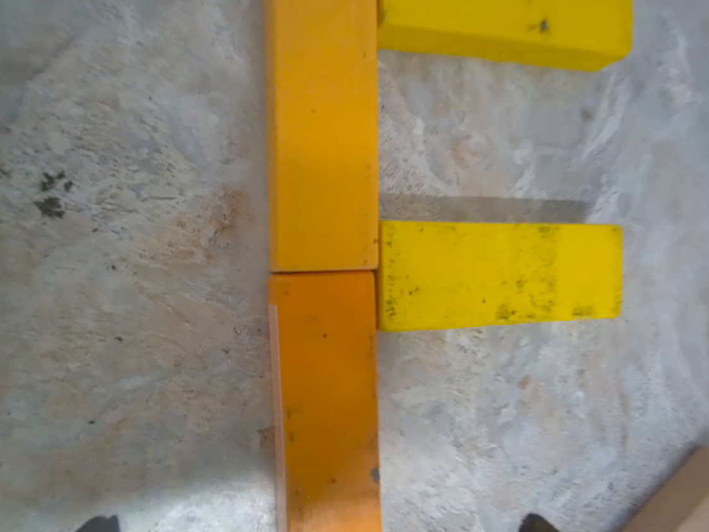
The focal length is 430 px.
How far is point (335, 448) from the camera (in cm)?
11.5
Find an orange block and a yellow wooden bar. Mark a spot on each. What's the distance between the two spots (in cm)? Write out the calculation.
Orange block: at (322, 307), depth ≈ 11.3 cm
Yellow wooden bar: at (463, 275), depth ≈ 12.4 cm
Difference in the image plane ≈ 4.2 cm
Depth difference = 12.4 - 11.3 = 1.1 cm
Distance = √(difference in the image plane² + depth difference²) = √(4.2² + 1.1²) = 4.3 cm
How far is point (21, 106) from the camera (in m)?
0.103
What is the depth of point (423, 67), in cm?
13.2
